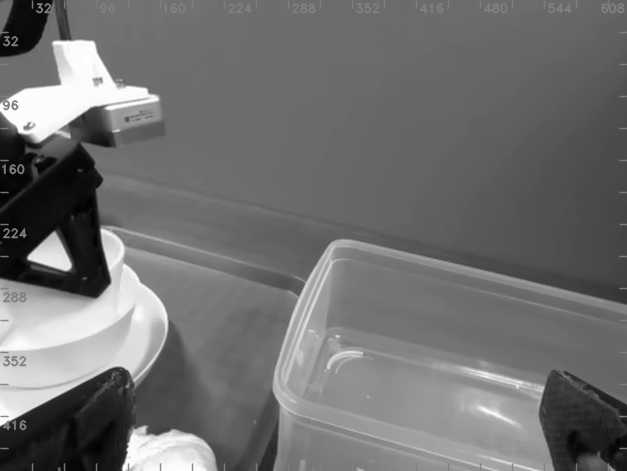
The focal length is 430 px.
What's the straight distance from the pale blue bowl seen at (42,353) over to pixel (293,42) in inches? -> 17.3
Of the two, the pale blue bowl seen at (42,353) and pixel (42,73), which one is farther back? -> pixel (42,73)
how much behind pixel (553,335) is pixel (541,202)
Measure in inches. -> 7.0
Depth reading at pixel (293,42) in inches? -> 21.2
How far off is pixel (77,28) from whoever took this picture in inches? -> 23.8
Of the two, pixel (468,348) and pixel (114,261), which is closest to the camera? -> pixel (114,261)
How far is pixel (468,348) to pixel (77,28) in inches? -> 25.7
